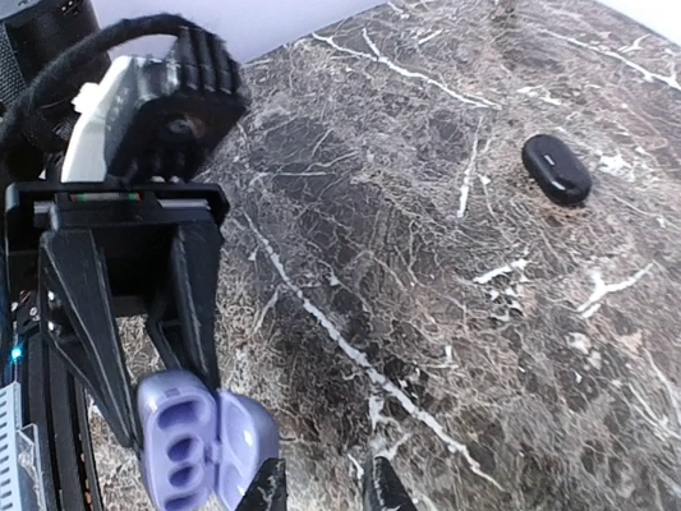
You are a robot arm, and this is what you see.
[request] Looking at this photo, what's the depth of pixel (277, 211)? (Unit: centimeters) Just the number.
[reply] 35.4
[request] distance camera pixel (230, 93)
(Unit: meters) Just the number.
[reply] 0.115
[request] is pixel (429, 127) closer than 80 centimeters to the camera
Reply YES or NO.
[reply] YES.
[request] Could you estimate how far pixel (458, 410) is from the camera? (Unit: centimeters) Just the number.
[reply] 23.4
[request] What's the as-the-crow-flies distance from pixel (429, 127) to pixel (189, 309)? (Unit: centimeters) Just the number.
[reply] 28.5
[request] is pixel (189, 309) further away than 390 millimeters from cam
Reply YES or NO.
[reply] NO.
